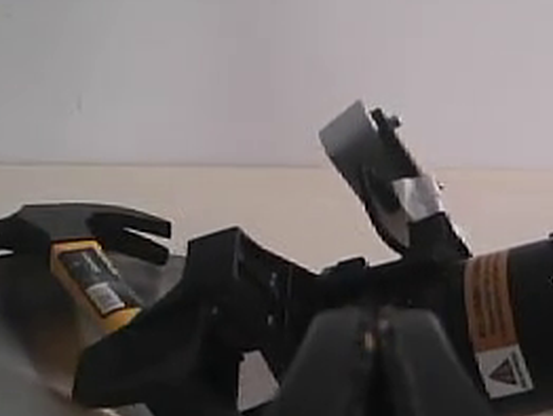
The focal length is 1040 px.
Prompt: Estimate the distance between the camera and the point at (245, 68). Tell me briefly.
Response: About 715 millimetres from the camera.

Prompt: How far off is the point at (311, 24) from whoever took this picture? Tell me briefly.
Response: About 715 millimetres from the camera.

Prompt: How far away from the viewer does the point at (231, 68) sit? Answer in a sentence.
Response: It's roughly 711 millimetres from the lens.

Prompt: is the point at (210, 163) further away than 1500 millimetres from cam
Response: No

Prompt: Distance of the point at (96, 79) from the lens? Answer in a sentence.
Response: Its depth is about 678 millimetres.

